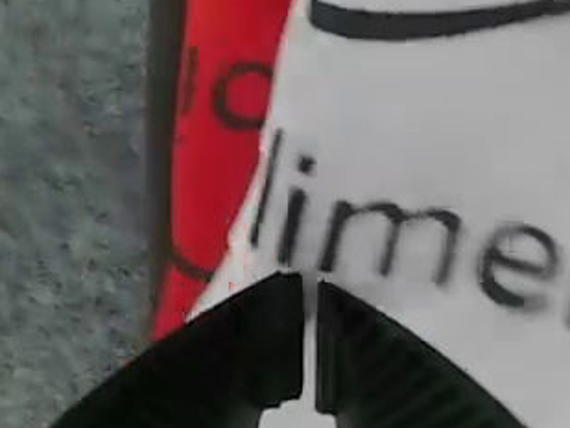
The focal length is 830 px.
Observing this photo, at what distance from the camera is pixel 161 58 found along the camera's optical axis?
161 mm

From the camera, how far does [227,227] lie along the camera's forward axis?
14.3cm

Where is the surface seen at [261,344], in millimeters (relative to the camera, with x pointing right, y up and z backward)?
(-3, -18, -116)

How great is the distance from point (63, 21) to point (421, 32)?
8.0 centimetres

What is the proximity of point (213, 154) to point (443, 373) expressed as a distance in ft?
0.18

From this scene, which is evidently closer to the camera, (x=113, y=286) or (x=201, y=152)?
(x=201, y=152)

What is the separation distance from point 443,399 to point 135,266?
0.333ft

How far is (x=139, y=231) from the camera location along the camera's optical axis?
185 millimetres

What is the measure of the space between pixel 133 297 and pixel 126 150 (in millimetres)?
36

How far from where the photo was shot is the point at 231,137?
139 mm

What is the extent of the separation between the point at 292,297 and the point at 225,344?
0.058 ft

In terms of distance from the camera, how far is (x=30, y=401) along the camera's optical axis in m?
0.21

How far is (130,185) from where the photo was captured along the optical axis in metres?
0.18

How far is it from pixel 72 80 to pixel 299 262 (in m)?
0.07

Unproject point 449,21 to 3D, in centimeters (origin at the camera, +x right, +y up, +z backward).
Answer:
(2.3, 2.7, -11.3)

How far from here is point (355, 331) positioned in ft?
0.39

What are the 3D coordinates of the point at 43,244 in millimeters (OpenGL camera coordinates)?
(-53, -6, -190)

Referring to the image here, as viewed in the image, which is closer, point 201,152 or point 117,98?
point 201,152

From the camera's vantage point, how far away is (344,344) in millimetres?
116

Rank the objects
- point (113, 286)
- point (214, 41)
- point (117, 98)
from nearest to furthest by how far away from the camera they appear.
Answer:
1. point (214, 41)
2. point (117, 98)
3. point (113, 286)

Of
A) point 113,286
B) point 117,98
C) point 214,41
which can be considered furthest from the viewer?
point 113,286

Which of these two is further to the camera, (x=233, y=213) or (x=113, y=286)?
(x=113, y=286)

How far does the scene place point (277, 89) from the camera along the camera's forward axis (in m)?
0.13
